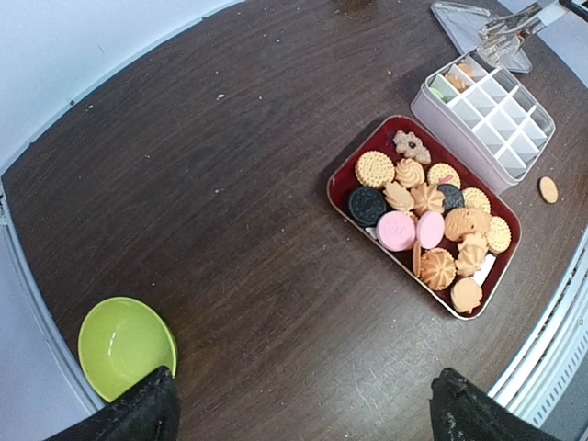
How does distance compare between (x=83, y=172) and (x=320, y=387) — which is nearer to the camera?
(x=320, y=387)

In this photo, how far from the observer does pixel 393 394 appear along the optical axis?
0.30 meters

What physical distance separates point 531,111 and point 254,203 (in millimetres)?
436

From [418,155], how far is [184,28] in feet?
1.41

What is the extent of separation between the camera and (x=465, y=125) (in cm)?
33.4

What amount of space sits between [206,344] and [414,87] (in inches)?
17.61

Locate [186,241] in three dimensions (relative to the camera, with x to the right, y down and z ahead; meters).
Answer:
(-0.131, 0.012, 0.335)

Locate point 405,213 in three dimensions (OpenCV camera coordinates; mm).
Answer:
(119, -19, 343)

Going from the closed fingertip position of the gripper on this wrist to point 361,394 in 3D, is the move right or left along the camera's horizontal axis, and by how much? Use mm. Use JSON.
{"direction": "right", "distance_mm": 64}

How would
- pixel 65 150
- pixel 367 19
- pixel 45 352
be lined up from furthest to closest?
1. pixel 367 19
2. pixel 65 150
3. pixel 45 352

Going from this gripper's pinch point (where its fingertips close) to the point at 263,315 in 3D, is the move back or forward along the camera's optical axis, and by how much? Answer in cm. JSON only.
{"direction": "forward", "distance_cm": 22.7}

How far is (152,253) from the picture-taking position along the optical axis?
0.33m

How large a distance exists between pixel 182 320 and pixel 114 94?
351mm

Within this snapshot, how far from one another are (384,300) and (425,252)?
0.07 meters

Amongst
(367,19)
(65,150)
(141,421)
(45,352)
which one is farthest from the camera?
(367,19)

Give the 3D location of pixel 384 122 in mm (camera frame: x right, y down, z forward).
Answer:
(104, -136, 366)

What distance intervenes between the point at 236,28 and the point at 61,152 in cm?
33.7

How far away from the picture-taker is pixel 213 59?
0.41 m

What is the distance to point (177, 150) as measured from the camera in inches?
14.28

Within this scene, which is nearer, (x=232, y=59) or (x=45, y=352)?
(x=45, y=352)

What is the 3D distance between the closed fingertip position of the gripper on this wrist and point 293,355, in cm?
23.2

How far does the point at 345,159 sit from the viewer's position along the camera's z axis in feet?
1.22

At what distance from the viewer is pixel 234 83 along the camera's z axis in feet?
1.29

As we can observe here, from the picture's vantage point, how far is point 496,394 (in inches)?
12.05

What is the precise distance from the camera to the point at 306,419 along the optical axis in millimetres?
293

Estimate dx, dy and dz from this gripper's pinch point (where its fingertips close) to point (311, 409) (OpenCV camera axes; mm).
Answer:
(9, 140, 203)
